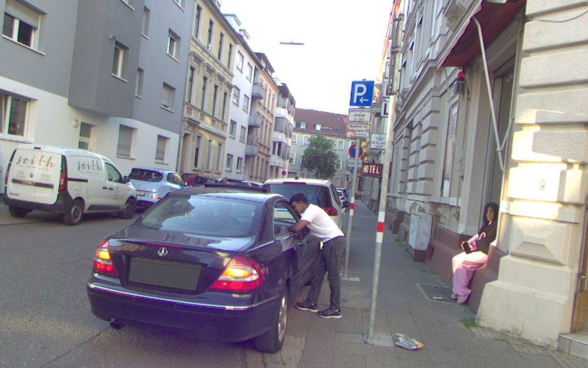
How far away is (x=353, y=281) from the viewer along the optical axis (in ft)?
25.5

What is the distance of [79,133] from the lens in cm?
1612

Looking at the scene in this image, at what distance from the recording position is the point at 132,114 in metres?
17.9

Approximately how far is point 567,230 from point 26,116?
47.0 feet

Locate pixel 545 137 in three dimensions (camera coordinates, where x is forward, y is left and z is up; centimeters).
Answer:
(546, -274, 49)

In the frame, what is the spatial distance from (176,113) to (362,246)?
1584 cm

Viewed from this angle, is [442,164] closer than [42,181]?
No

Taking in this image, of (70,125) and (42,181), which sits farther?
(70,125)

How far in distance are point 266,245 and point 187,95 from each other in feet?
79.1

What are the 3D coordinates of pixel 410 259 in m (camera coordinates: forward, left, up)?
(11.24, -2.68, -1.69)

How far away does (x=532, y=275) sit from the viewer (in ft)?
17.9

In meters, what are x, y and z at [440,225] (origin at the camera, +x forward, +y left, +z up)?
(10.59, -3.17, -0.88)

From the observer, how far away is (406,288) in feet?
24.9

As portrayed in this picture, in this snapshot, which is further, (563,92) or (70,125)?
(70,125)

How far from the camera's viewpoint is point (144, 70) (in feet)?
68.3

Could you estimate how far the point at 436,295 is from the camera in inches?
286

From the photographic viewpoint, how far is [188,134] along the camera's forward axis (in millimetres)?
27624

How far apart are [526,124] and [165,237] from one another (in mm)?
4242

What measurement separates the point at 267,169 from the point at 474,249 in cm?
4849

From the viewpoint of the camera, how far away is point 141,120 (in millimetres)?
21023

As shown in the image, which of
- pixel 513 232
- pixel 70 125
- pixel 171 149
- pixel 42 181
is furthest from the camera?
pixel 171 149

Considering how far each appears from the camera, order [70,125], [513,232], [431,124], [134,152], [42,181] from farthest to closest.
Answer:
[134,152]
[70,125]
[431,124]
[42,181]
[513,232]

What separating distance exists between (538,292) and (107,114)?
1582 cm
